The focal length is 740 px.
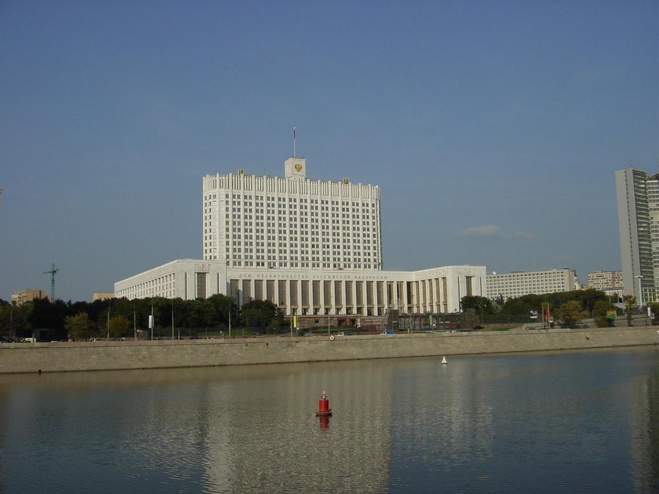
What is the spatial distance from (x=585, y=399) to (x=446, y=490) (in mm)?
23341

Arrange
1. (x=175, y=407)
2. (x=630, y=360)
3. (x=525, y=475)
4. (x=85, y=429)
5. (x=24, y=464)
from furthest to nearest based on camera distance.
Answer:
(x=630, y=360) → (x=175, y=407) → (x=85, y=429) → (x=24, y=464) → (x=525, y=475)

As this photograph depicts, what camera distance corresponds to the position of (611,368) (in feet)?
211

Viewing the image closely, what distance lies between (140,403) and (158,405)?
199 cm

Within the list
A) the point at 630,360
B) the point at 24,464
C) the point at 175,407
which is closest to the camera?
the point at 24,464

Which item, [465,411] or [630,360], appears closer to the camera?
[465,411]

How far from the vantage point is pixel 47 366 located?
7694cm

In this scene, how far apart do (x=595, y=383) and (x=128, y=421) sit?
3189 centimetres

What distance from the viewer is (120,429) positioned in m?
36.9

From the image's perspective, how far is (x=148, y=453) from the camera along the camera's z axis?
3014cm

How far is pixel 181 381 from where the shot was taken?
6406cm

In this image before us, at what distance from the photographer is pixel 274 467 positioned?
26.6m

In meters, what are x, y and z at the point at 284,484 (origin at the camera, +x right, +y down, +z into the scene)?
(-1.47, 7.70, 24.16)

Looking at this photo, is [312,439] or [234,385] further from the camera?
[234,385]

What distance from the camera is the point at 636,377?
2146 inches

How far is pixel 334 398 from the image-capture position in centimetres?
4694

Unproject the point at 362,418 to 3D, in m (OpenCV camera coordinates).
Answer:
(1.69, 8.75, 37.94)

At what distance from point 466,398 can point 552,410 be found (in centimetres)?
708

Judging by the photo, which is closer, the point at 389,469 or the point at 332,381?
the point at 389,469

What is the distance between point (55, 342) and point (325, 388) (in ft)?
124

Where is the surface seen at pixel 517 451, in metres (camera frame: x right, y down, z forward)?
(7.06, 7.72, 28.00)

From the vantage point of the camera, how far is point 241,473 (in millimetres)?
26016

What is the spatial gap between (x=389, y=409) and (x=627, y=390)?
1660 centimetres
